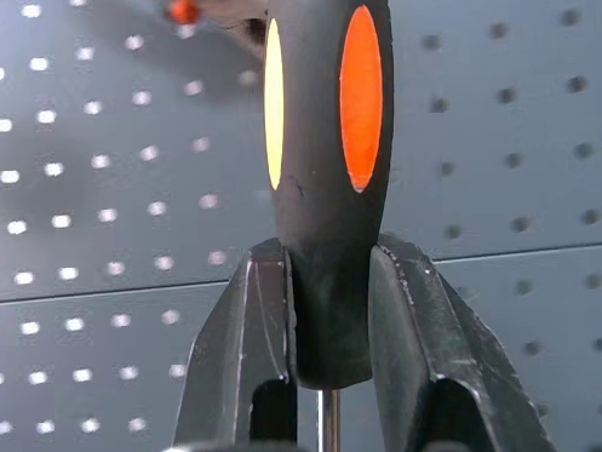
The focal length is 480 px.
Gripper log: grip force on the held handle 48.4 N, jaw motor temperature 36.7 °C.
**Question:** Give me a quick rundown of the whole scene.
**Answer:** Two dark gripper jaws are closed on a black handle with yellow and orange oval inlays, and a thin metal shaft sticks out below it. Behind is a grey perforated panel with a horizontal seam, with light showing through the holes on the left. A blurry orange-red object is near the top edge.

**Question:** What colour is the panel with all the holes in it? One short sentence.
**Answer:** The panel is grey.

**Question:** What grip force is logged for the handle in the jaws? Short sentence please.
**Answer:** The logged grip force is 48.4 N.

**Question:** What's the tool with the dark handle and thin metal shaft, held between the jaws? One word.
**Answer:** Screwdriver

**Question:** Using depth, how far is pixel (x=7, y=188) from the screwdriver near (x=327, y=150) (inches)? A rough figure will do. Return JSON.
**Answer:** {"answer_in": 7}

